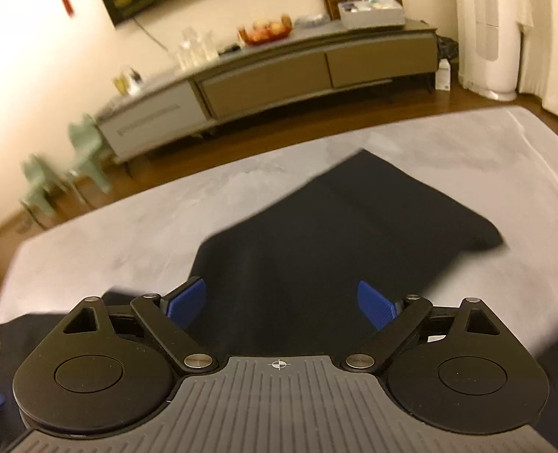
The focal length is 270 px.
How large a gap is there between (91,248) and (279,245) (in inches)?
12.37

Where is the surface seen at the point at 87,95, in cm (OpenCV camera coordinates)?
(-121.0, -82.7, 127.8)

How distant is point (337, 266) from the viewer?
242mm

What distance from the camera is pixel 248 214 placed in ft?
1.033

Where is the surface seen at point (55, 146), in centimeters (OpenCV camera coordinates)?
(-168.9, -60.3, 149.8)

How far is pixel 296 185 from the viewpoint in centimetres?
32.3

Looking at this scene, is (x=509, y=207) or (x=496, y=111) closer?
(x=509, y=207)

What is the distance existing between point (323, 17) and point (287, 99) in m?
0.507

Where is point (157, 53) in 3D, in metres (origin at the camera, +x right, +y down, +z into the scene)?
(-0.671, -0.948, 1.181)

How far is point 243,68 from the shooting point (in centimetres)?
101.5

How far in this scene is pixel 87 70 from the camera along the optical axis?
1156mm

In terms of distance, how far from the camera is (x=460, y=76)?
1.122 meters

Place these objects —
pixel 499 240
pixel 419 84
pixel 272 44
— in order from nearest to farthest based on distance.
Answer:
pixel 499 240, pixel 272 44, pixel 419 84

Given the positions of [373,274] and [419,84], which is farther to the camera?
[419,84]

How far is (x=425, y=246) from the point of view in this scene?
8.89 inches

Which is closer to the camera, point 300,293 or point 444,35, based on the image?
point 300,293

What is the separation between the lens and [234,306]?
245 mm

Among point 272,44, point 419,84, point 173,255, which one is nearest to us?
point 173,255

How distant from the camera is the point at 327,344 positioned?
0.199 metres

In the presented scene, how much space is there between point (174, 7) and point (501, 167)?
152.9cm

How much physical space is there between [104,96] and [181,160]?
74.9 centimetres

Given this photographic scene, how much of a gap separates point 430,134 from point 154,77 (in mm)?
1472

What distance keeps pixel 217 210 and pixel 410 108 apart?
1.158 metres
